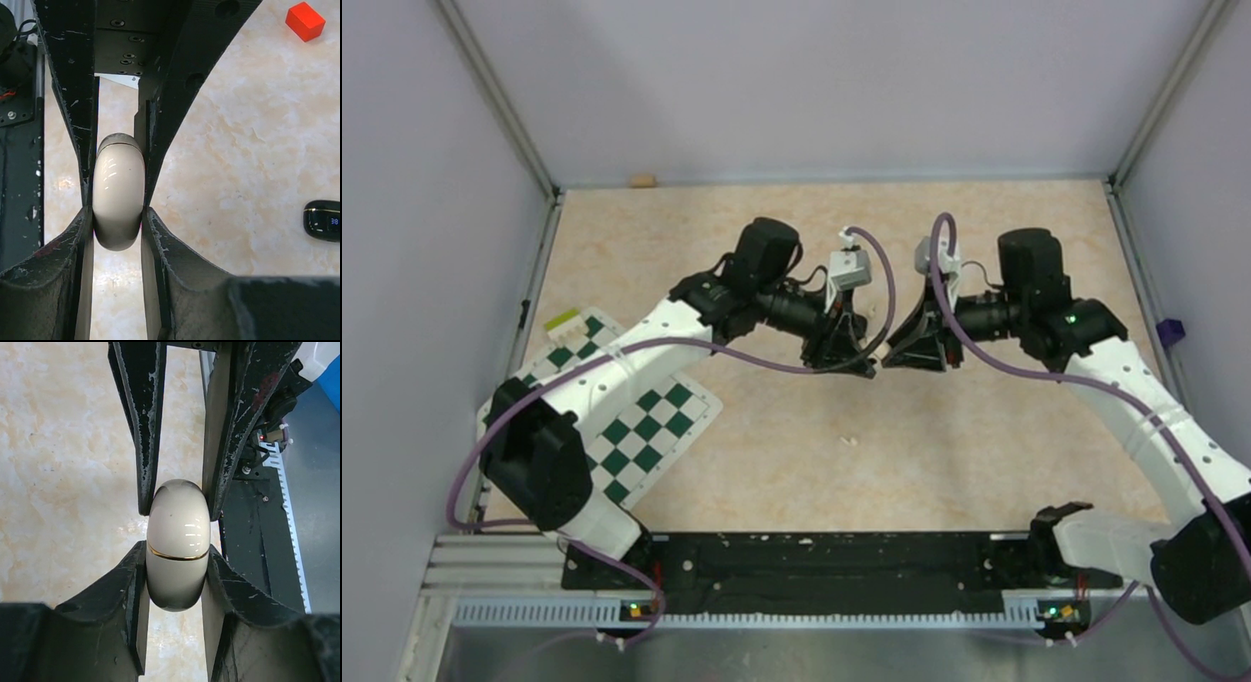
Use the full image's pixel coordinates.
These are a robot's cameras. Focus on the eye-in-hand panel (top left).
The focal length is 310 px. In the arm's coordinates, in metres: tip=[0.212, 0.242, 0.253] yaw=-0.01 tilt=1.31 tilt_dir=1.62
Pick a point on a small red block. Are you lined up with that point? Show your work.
Small red block: pixel (304, 21)
Where the gripper would land if lowered vertically: (120, 214)
Error right in the image ≈ 0.218 m
Error up in the image ≈ 0.331 m
Image right, in the arm's axes = (cos(yaw), sin(yaw)) = (cos(-0.01), sin(-0.01)) = (1.000, -0.010)
Image up, in the arm's axes = (-sin(yaw), cos(yaw)) = (0.010, 1.000)
Move = error right × image right + error up × image up = 0.218 × (1.000, -0.010) + 0.331 × (0.010, 1.000) = (0.221, 0.329) m
Target = tip + move = (0.212, 0.242) + (0.221, 0.329) = (0.433, 0.571) m
Distance to move = √(0.221² + 0.329²) = 0.396 m
Lined up (within 0.02 m)? 0.396 ≥ 0.02, so no
